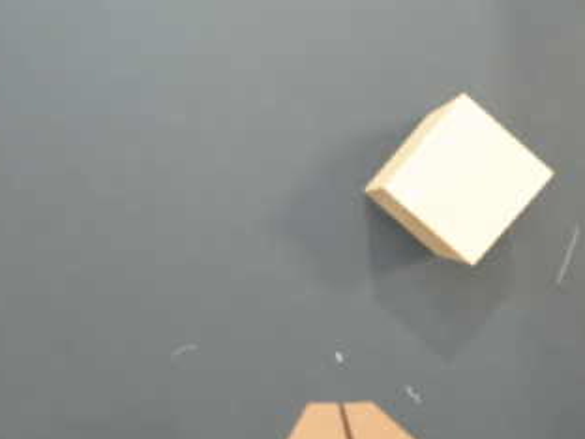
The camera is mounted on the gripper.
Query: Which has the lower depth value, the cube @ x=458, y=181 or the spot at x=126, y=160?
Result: The cube @ x=458, y=181
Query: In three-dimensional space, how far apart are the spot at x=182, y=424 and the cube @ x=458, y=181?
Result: 0.106 metres
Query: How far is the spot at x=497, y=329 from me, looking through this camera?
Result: 0.165 metres
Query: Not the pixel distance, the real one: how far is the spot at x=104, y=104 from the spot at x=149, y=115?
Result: 0.013 metres
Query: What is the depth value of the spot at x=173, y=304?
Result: 0.161 metres
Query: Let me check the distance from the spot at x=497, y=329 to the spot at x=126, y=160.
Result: 0.121 metres
